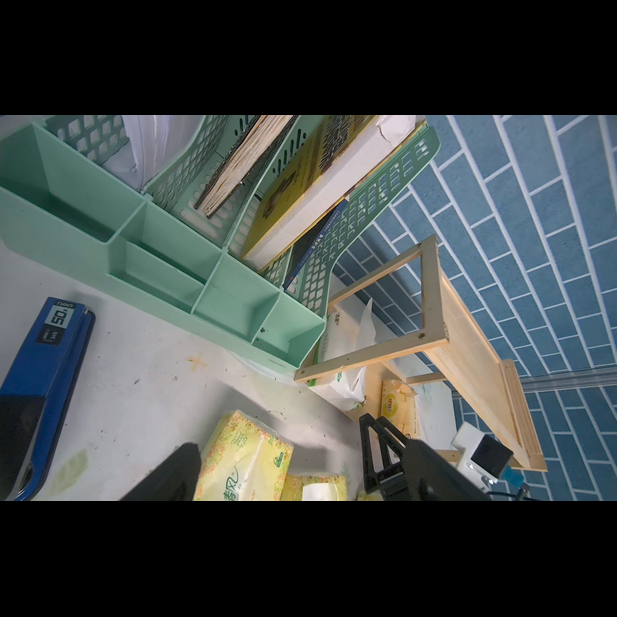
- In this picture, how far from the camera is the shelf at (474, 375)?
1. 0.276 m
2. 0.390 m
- 1
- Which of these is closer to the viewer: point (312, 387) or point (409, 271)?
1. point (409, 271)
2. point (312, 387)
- 2
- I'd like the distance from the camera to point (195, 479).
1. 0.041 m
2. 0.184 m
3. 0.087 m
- 3
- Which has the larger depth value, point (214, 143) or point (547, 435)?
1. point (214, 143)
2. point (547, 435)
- 2
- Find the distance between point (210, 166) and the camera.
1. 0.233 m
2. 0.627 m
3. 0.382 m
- 3
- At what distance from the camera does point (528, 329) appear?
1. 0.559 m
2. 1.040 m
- 1
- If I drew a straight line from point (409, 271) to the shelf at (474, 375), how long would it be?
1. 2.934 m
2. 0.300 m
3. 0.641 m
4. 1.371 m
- 2
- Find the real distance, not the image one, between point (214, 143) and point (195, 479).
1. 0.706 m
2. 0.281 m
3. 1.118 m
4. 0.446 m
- 4
